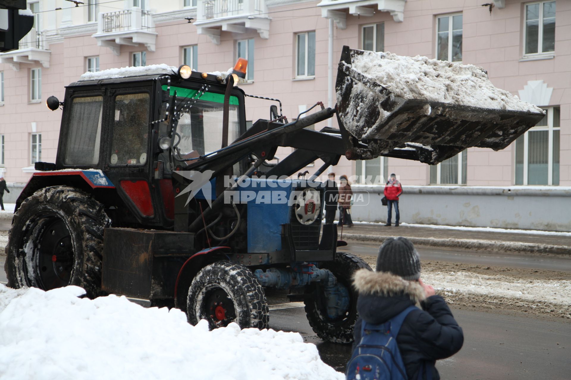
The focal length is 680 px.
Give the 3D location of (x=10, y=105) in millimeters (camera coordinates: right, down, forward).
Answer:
(-13067, -4035, 32219)

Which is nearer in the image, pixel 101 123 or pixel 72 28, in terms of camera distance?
pixel 101 123

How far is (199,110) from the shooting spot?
6.86 metres

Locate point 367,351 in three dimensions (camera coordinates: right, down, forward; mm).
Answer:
(370, 728, 3049)

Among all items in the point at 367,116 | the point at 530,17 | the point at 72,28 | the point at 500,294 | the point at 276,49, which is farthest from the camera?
the point at 72,28

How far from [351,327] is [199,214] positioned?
178 centimetres

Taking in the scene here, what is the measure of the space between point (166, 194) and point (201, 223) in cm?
49

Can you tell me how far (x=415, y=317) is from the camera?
121 inches

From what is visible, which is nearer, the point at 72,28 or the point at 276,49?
the point at 276,49

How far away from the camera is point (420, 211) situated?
21.2 metres

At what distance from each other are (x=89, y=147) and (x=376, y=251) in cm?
829

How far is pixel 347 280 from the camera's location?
645 cm

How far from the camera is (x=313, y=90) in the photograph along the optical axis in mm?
22969

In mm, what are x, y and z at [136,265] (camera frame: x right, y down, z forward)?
(-1331, 675, 6074)

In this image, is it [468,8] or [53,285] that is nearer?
[53,285]

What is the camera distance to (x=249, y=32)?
24.3 m

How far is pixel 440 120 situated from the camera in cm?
526

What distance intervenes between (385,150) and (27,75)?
2973 cm

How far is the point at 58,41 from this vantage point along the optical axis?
30.7m

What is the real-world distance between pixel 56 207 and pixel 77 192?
9.6 inches

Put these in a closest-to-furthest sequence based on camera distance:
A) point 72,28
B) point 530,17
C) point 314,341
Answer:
point 314,341 < point 530,17 < point 72,28

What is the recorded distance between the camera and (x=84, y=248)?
20.9ft

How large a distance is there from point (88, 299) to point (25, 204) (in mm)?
2299
